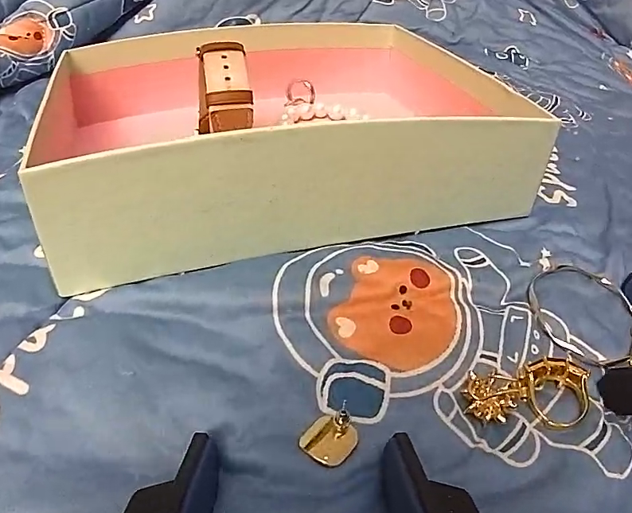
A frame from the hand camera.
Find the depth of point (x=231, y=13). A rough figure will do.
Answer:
0.38 metres.
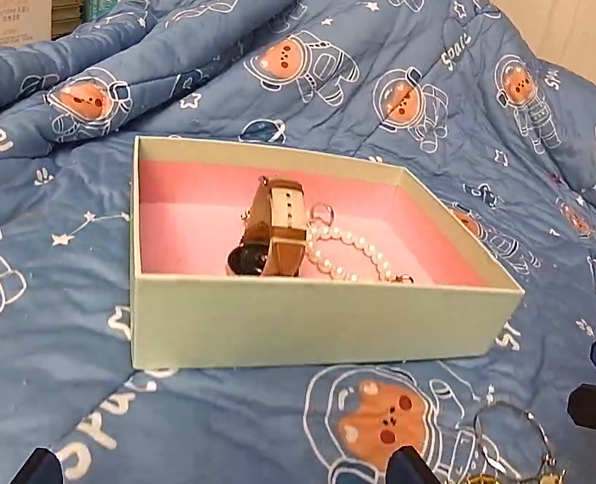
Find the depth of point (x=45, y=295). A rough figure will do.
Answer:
0.18 metres.
